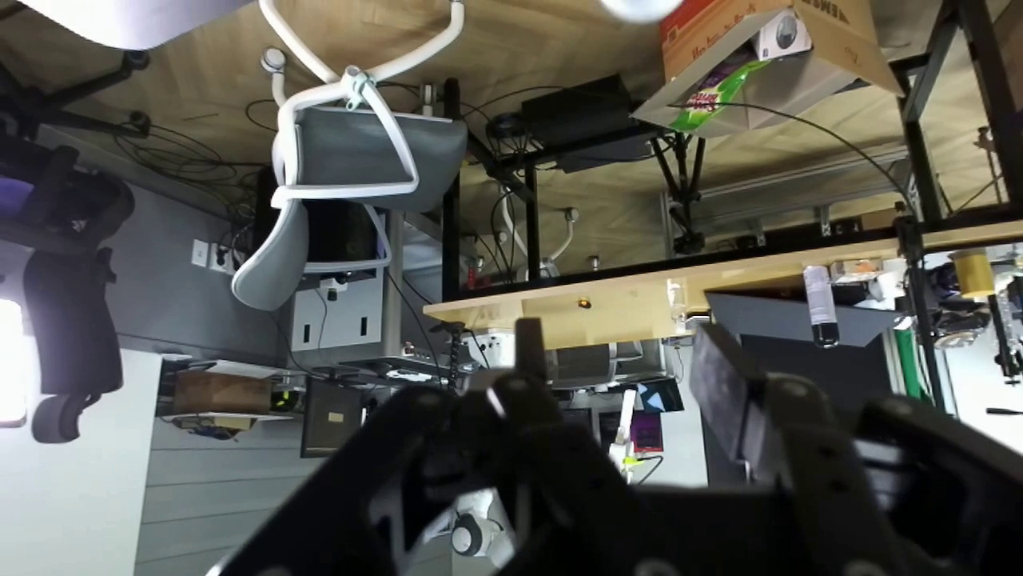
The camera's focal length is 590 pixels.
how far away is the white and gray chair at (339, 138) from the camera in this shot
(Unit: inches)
The white and gray chair at (339, 138) sits about 56.1 inches away.

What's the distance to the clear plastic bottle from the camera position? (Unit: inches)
52.4 inches or so.

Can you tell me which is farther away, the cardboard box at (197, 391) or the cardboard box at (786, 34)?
the cardboard box at (197, 391)

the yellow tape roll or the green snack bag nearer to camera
The yellow tape roll sits closer.

